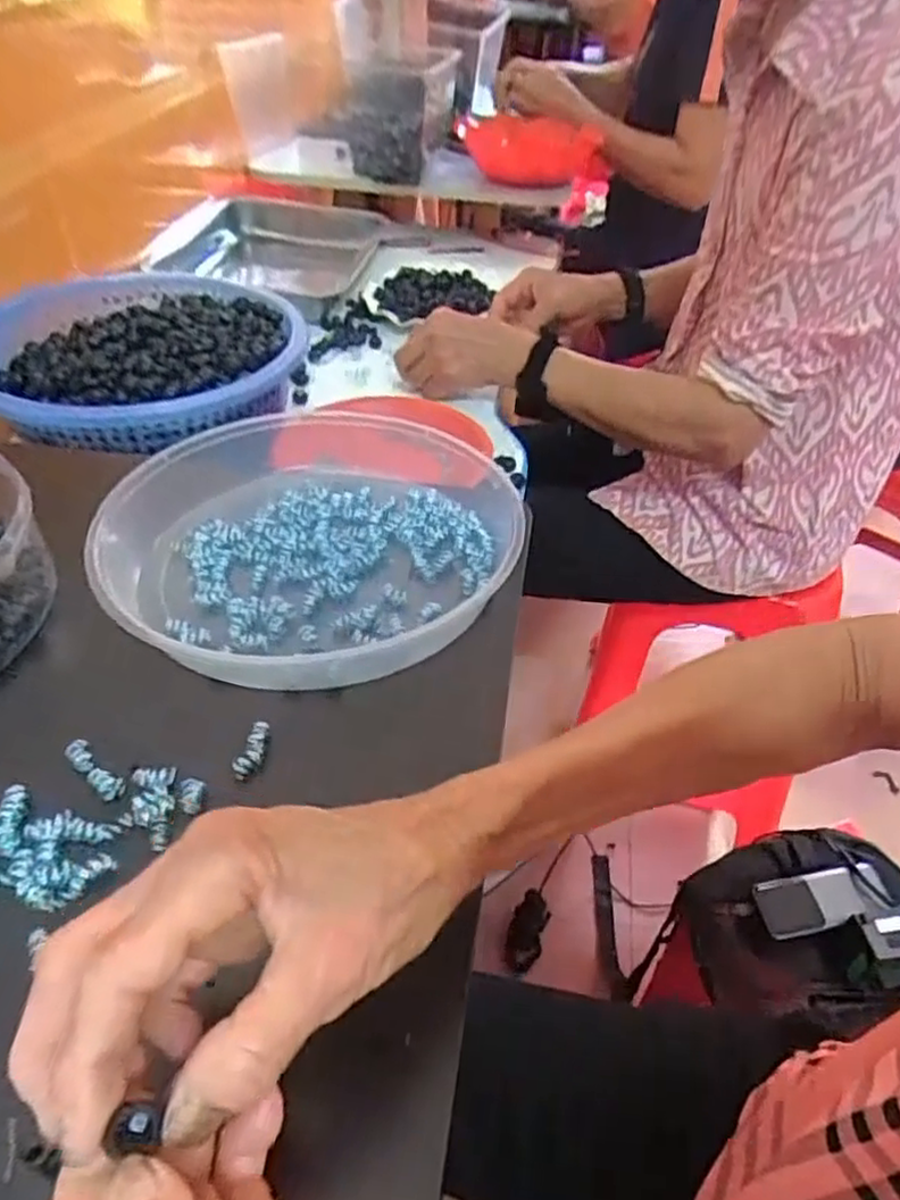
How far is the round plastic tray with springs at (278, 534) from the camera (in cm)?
45.8
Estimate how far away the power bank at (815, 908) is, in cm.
72.1
